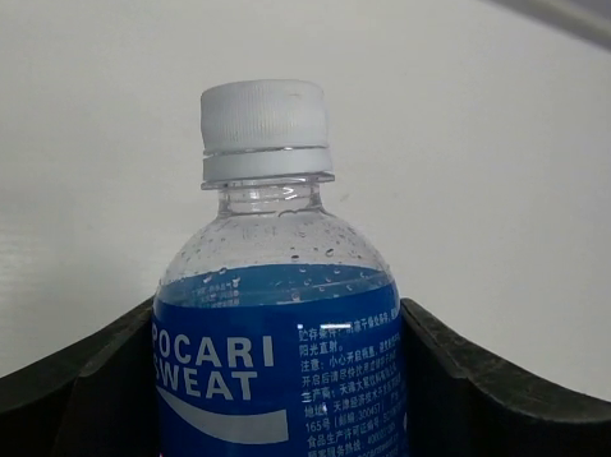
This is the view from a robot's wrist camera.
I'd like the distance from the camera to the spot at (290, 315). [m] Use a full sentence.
The depth at the spot at (290, 315) is 0.093 meters.
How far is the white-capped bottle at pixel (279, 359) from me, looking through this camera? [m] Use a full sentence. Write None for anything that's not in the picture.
In camera coordinates, the white-capped bottle at pixel (279, 359) has a depth of 0.092 meters.
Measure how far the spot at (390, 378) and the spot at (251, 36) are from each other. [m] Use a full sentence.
The 3D distance between the spot at (390, 378) and the spot at (251, 36) comes to 0.271 meters.
